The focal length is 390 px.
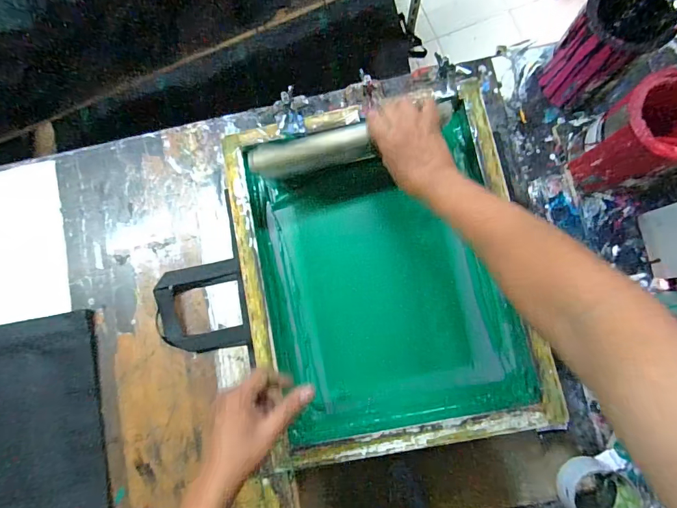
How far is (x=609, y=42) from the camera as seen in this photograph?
0.490 metres

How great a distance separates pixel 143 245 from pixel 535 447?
2.229 ft

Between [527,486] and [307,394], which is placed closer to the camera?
[307,394]

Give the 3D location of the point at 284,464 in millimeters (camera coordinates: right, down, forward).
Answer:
(-74, 288, 526)

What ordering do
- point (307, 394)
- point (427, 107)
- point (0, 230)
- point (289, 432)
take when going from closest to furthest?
point (307, 394) → point (427, 107) → point (289, 432) → point (0, 230)

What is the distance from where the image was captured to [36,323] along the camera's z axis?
0.624 metres

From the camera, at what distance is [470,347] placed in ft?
1.891

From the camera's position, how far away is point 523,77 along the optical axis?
2.038ft

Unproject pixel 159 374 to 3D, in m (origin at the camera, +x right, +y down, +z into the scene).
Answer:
(-0.279, 0.188, 0.602)

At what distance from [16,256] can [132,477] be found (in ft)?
2.619

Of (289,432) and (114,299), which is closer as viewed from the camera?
(289,432)

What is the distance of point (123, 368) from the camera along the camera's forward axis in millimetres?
609

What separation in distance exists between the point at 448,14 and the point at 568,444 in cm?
160.0

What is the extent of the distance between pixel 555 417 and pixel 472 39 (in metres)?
1.490

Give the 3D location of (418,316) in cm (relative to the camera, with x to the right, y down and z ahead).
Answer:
(12.3, 9.7, 59.4)

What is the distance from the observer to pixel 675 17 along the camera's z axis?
0.461 m

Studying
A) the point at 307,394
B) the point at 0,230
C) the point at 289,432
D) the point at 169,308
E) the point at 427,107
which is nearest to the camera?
the point at 307,394

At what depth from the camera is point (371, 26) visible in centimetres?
143.5

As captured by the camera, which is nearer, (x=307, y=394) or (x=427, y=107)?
(x=307, y=394)

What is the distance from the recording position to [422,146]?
47.6 centimetres

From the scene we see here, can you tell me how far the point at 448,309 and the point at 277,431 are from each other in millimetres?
314

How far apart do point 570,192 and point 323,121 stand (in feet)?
1.280

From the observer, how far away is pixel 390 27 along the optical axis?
1463 millimetres
